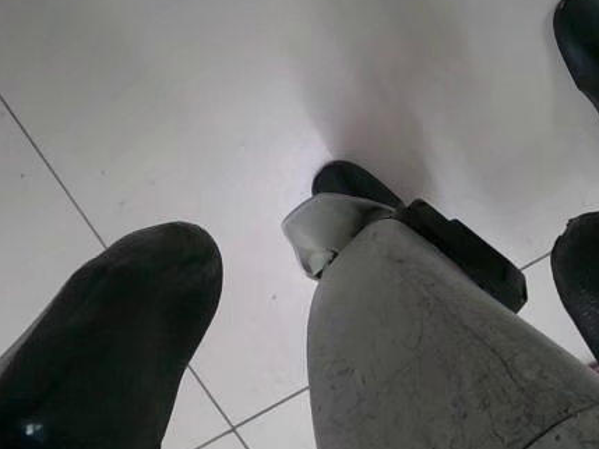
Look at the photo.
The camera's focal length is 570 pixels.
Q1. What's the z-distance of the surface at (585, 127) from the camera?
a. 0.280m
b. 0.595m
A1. b

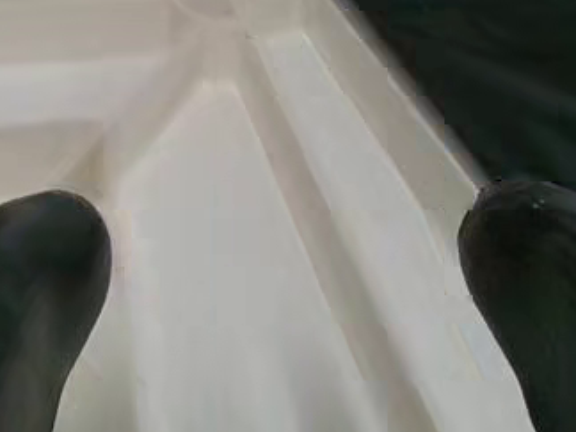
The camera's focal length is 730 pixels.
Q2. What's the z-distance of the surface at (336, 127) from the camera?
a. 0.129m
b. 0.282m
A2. b

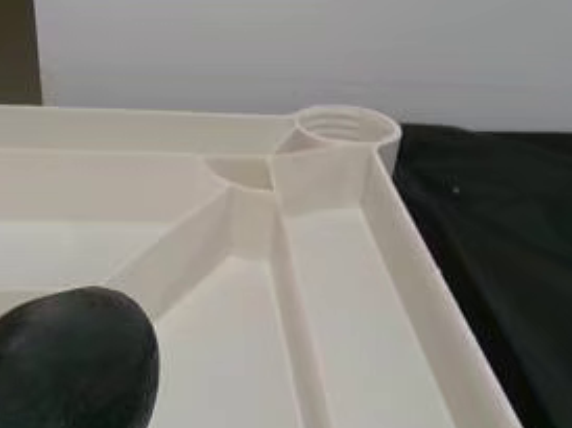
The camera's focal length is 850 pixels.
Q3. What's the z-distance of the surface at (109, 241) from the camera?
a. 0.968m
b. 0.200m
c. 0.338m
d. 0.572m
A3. c

